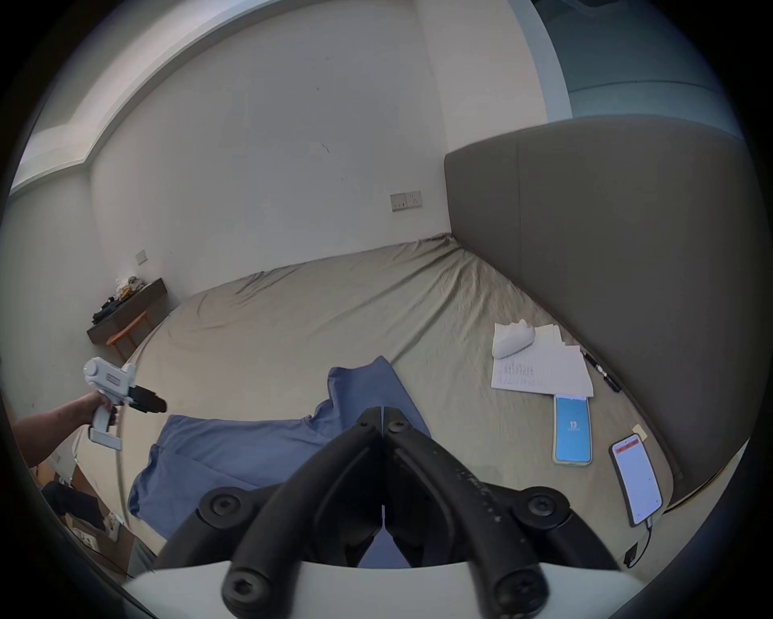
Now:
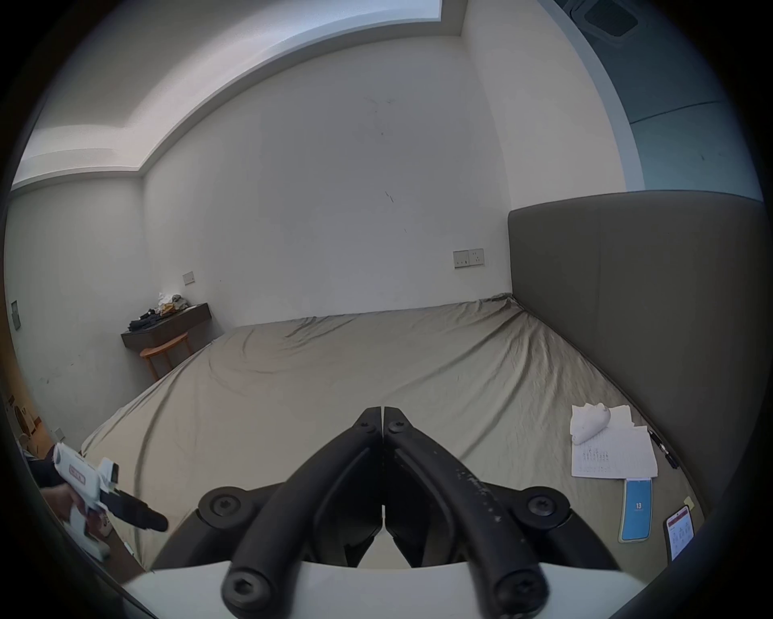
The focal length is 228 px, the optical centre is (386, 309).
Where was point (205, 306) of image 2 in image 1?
[160, 281]
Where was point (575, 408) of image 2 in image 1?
[498, 325]
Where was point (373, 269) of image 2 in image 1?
[313, 218]
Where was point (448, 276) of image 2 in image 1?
[386, 219]
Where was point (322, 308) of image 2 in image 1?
[268, 262]
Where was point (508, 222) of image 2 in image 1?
[444, 165]
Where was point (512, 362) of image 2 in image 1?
[440, 289]
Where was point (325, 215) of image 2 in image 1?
[264, 171]
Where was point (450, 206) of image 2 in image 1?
[385, 151]
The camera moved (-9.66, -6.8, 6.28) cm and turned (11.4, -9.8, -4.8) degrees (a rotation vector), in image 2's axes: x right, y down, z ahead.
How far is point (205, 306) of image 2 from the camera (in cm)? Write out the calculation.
Same point in image 1: (160, 281)
Lens distortion: too large to triangulate
Depth ≈ 153.7 cm
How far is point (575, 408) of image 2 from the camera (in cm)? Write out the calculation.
Same point in image 1: (498, 325)
Lens distortion: too large to triangulate
Depth ≈ 39.3 cm
